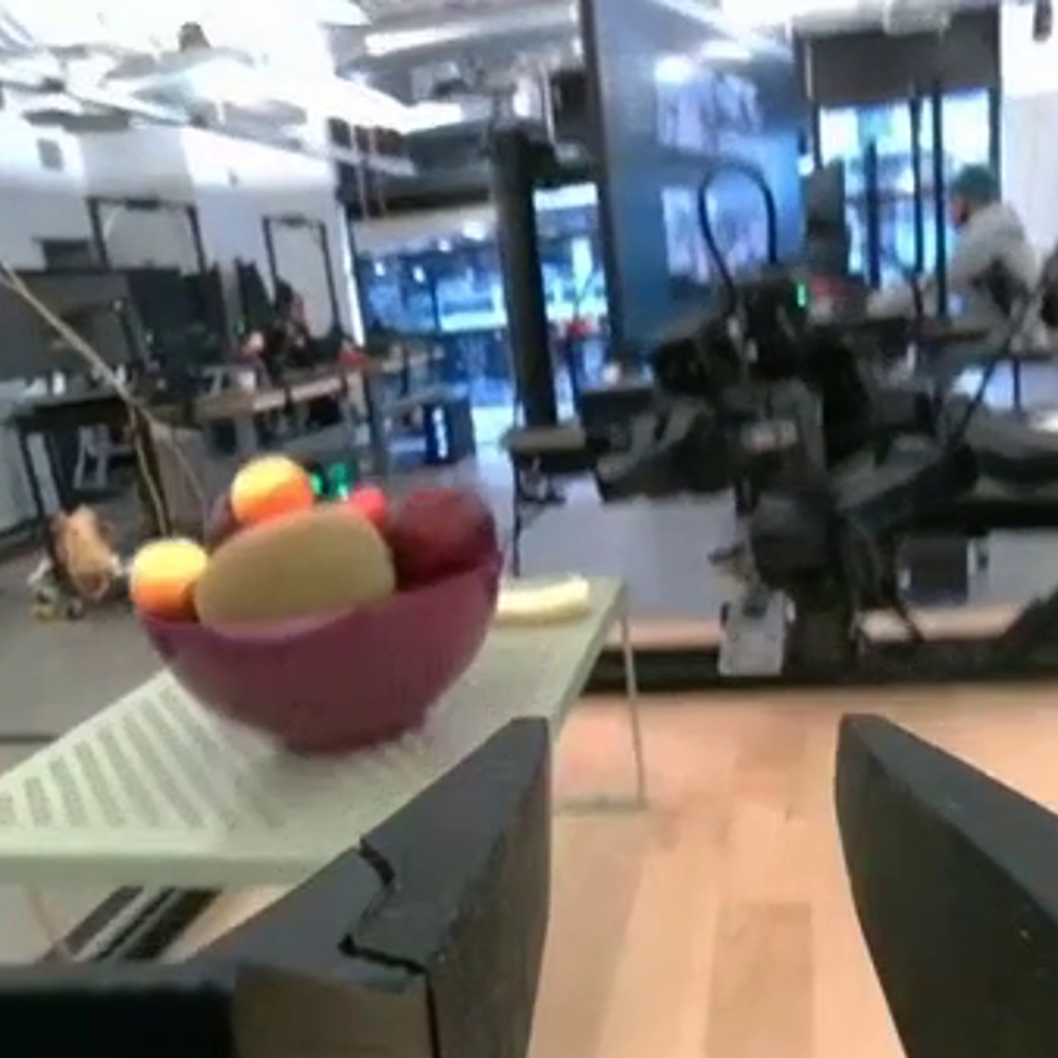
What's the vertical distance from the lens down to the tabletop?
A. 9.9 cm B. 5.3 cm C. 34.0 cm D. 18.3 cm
C
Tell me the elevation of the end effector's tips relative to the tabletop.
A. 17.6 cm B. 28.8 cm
B
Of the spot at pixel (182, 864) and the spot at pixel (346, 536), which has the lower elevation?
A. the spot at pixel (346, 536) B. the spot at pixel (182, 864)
B
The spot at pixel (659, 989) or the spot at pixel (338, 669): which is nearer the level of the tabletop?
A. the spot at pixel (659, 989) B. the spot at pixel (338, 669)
A
